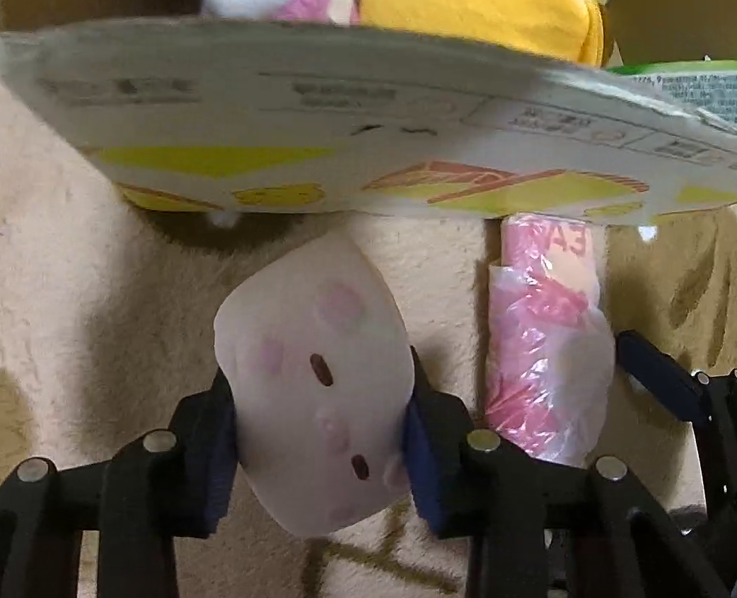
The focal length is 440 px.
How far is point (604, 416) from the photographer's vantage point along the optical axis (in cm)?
15.5

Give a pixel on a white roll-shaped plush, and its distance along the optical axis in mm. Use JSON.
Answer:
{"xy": [320, 385], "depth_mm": 96}

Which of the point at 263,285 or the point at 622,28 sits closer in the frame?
the point at 263,285

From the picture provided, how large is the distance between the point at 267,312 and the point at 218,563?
108mm

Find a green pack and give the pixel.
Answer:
(702, 96)

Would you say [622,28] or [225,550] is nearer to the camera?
[225,550]

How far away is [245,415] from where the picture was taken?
0.10m

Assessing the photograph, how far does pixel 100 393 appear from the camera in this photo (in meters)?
0.13

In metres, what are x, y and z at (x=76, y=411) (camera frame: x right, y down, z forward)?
(-0.103, 0.044, 0.129)

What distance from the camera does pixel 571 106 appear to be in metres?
0.06

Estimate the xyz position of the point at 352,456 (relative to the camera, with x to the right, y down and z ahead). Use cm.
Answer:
(-0.3, 3.7, 9.9)

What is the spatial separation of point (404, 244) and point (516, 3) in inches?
3.73

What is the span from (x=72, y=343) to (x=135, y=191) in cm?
6.5

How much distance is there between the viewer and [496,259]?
17.0 cm

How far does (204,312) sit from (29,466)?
0.09 m

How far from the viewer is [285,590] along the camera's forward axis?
0.14m

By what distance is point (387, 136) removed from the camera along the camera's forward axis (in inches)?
3.10

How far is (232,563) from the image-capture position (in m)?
0.14

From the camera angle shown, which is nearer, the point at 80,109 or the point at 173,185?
the point at 80,109

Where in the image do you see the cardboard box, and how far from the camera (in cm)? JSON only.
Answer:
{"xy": [397, 125], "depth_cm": 7.4}
